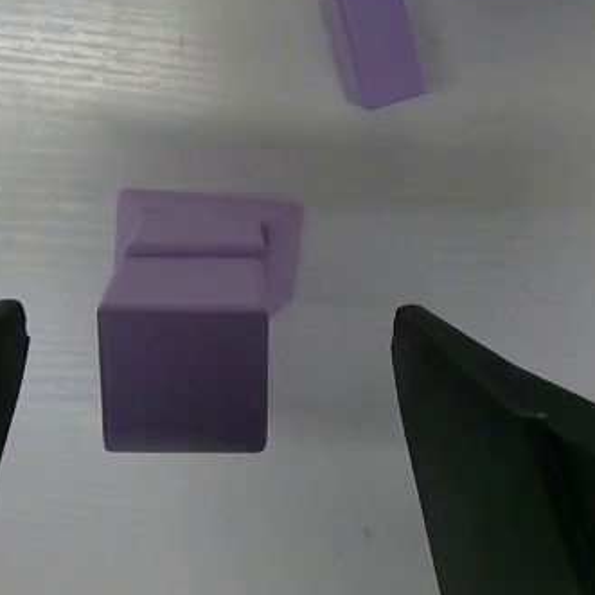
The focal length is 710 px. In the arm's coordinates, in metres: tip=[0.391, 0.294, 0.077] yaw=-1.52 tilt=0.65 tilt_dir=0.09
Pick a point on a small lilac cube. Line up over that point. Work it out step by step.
Small lilac cube: pixel (367, 18)
Going straight down, the gripper lands at: (205, 320)
Offset right in the picture: about 0.035 m
Offset up in the picture: about 0.063 m
Picture right, in the arm's axes = (cos(yaw), sin(yaw)) = (cos(-1.52), sin(-1.52)) = (0.051, -0.999)
Picture up, in the arm's axes = (-sin(yaw), cos(yaw)) = (0.999, 0.051)
Move = offset right * picture right + offset up * picture up = 0.035 * (0.051, -0.999) + 0.063 * (0.999, 0.051) = (0.065, -0.032) m
Target = tip + move = (0.391, 0.294) + (0.065, -0.032) = (0.456, 0.262) m
Length of the move = sqrt(0.065^2 + (-0.032)^2) = 0.072 m
Lined up before the move (within 0.02 m)? 0.072 >= 0.02, so no
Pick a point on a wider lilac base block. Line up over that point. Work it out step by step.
Wider lilac base block: pixel (207, 263)
Going straight down, the gripper lands at: (205, 320)
Offset right in the picture: about 0.001 m
Offset up in the picture: about 0.012 m
Picture right, in the arm's axes = (cos(yaw), sin(yaw)) = (cos(-1.52), sin(-1.52)) = (0.051, -0.999)
Picture up, in the arm's axes = (-sin(yaw), cos(yaw)) = (0.999, 0.051)
Move = offset right * picture right + offset up * picture up = 0.001 * (0.051, -0.999) + 0.012 * (0.999, 0.051) = (0.012, 0.000) m
Target = tip + move = (0.391, 0.294) + (0.012, 0.000) = (0.403, 0.294) m
Length of the move = sqrt(0.012^2 + 0.000^2) = 0.012 m
Lined up before the move (within 0.02 m)? 0.012 < 0.02, so yes
